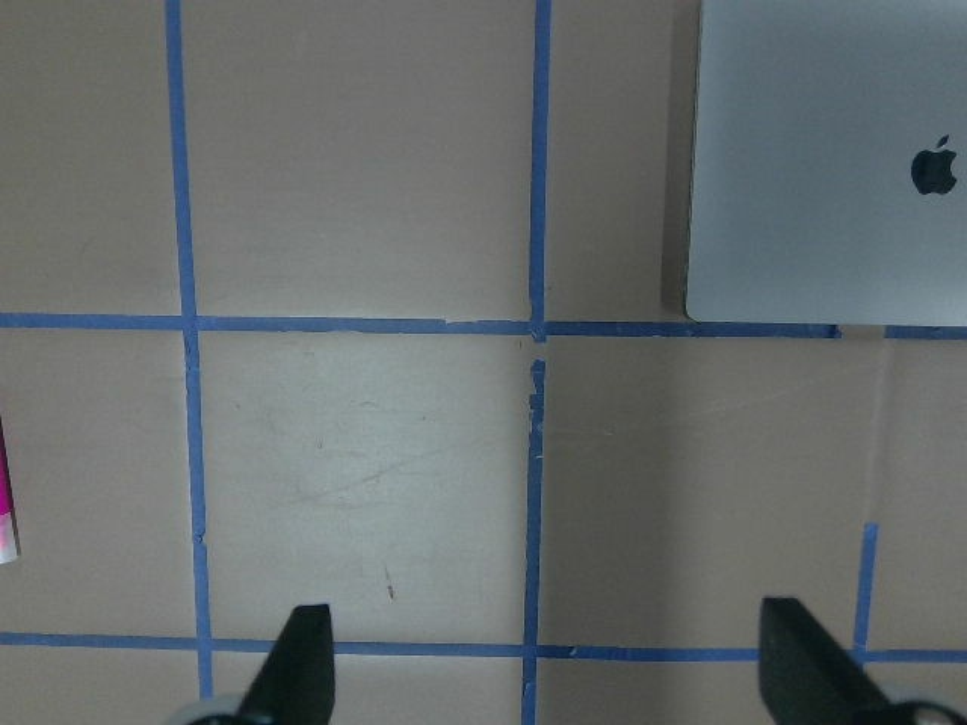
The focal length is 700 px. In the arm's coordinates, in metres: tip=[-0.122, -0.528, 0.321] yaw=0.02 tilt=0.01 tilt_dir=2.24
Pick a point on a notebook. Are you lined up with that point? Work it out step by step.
Notebook: at (830, 151)
Going straight down, the gripper lands at: (512, 397)
Offset right in the picture ≈ 0.207 m
Offset up in the picture ≈ 0.160 m
Picture right, in the arm's axes = (cos(yaw), sin(yaw)) = (cos(0.02), sin(0.02)) = (1.000, 0.020)
Picture up, in the arm's axes = (-sin(yaw), cos(yaw)) = (-0.020, 1.000)
Move = offset right × picture right + offset up × picture up = 0.207 × (1.000, 0.020) + 0.160 × (-0.020, 1.000) = (0.204, 0.164) m
New position = tip + move = (-0.122, -0.528) + (0.204, 0.164) = (0.082, -0.364) m
Distance to move = √(0.204² + 0.164²) = 0.262 m
Lined up (within 0.02 m)? 0.262 ≥ 0.02, so no
